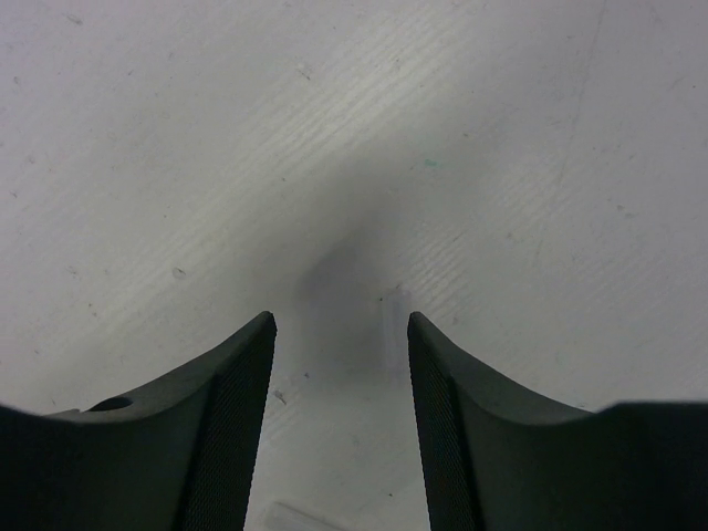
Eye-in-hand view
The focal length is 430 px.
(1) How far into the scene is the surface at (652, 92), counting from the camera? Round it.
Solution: ~16 centimeters
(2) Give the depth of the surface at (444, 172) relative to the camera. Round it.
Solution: ~16 centimeters
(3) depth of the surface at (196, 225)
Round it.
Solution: ~16 centimeters
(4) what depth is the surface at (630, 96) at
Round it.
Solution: ~16 centimeters
